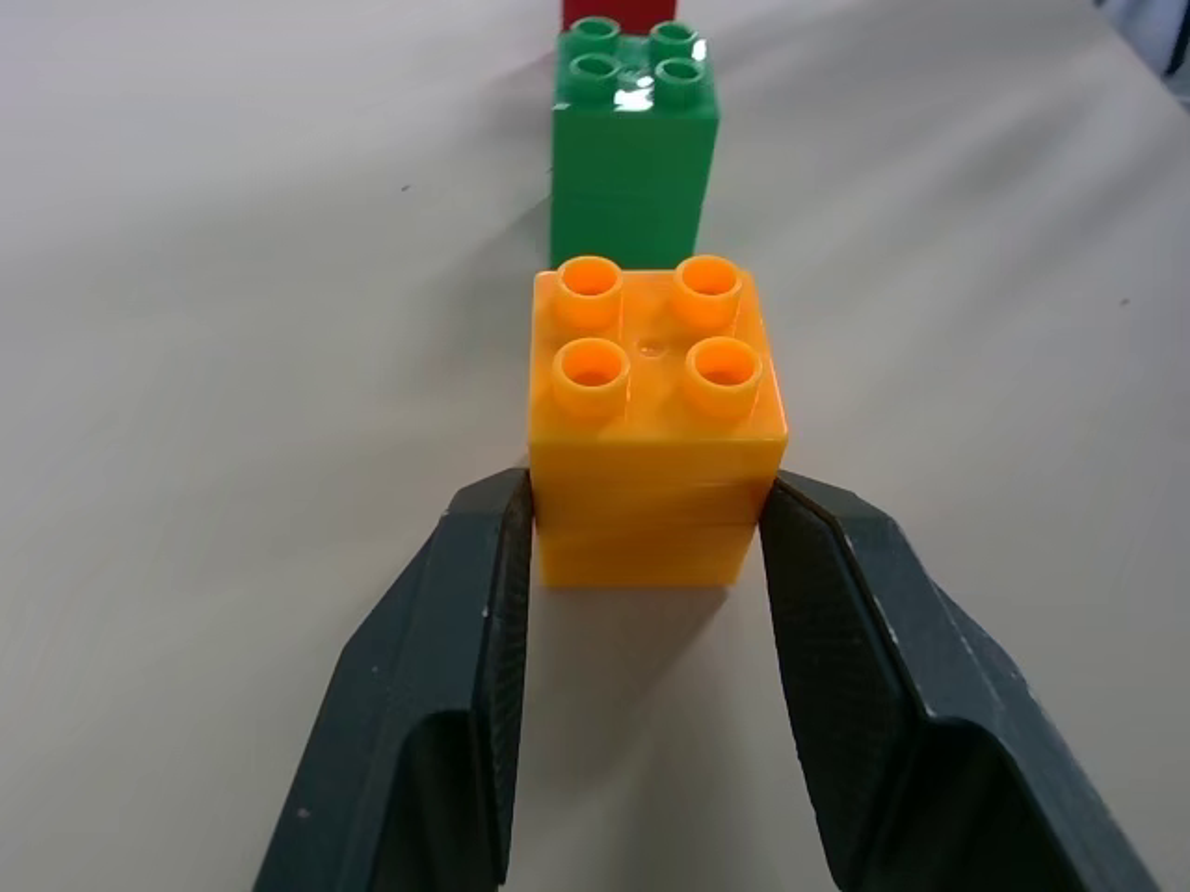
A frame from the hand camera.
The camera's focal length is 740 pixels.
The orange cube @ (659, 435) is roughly 0.031 meters across.
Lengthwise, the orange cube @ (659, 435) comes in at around 0.045 meters.
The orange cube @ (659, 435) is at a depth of 0.089 meters.
